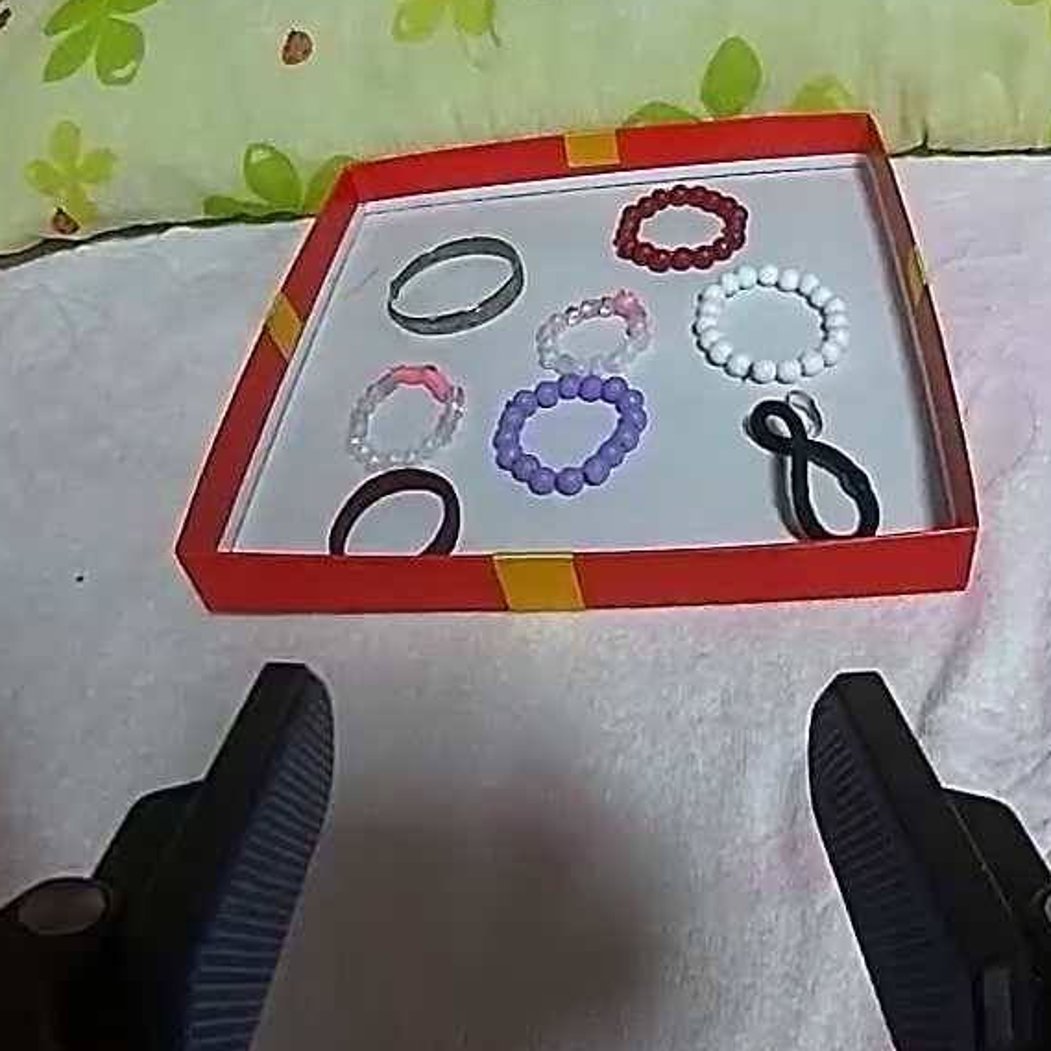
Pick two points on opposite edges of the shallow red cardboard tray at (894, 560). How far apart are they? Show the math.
Real size ≈ 28.0 cm
Opposite edges: (238, 385), (942, 350)
Size in pixels = √((942 - 238)² + (385 - 350)²) = 705 px
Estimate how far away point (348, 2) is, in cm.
56.8
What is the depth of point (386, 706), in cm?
35.1
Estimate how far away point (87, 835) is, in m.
0.326
